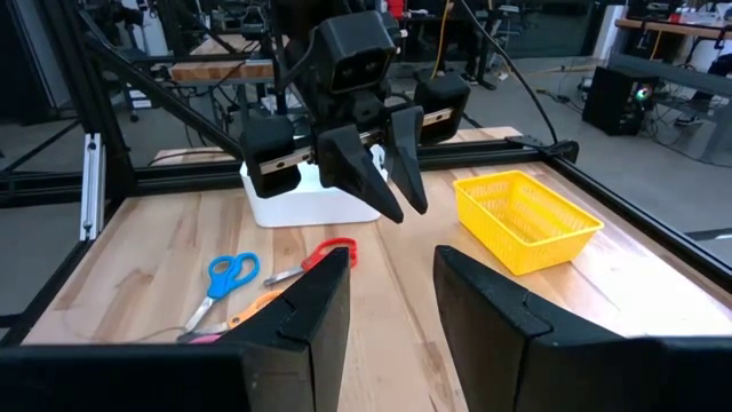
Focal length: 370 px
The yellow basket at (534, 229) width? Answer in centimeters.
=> about 17.1 centimeters
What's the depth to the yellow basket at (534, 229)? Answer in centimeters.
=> about 49.5 centimeters
